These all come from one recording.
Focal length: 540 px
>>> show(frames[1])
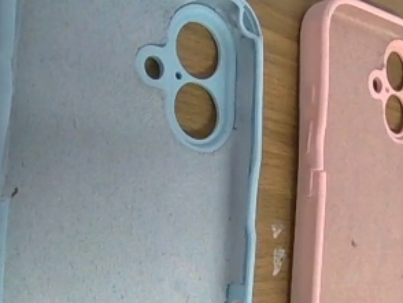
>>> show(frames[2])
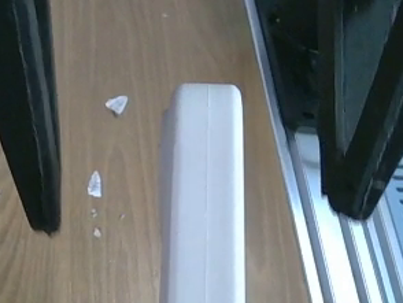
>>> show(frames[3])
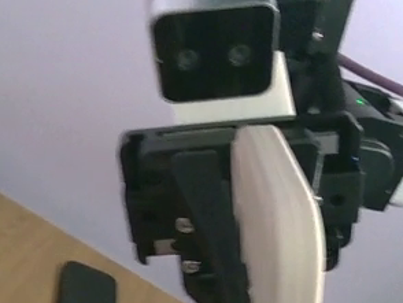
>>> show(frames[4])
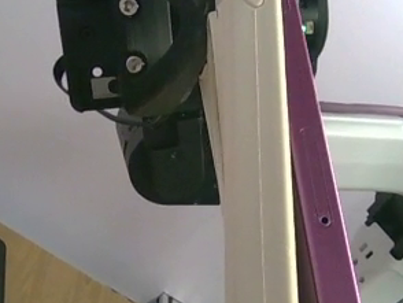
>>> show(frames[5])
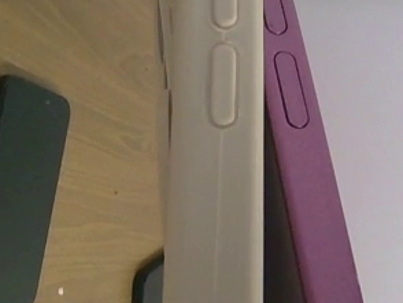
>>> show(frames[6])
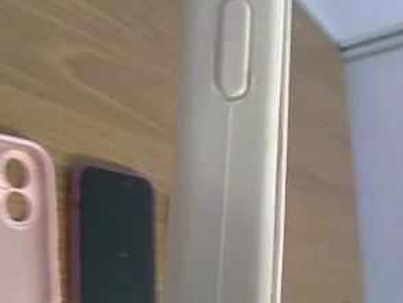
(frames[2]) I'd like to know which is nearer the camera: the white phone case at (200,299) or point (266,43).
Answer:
Going with the white phone case at (200,299).
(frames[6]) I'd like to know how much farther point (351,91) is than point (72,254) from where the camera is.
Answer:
Point (351,91) is 23.4in farther back.
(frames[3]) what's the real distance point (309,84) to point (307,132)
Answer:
Best guess: 3.4in.
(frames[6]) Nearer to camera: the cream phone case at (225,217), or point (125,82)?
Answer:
That would be the cream phone case at (225,217).
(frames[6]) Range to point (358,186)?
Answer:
Maybe 33.3in.
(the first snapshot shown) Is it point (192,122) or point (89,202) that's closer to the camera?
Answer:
point (89,202)
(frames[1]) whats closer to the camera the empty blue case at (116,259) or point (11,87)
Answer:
Going with point (11,87).
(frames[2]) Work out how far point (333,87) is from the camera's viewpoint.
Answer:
I'd say 5.3in.
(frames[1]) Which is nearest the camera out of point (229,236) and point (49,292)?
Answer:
The closer one is point (49,292).
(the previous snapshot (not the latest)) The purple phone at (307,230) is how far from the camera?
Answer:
Maybe 2.6in.
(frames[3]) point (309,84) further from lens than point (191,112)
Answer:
yes
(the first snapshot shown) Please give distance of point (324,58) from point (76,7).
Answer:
They're about 3.3in apart.
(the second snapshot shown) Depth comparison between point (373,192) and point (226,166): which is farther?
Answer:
That's point (373,192).
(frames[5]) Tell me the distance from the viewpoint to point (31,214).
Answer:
I'd say 13.7in.
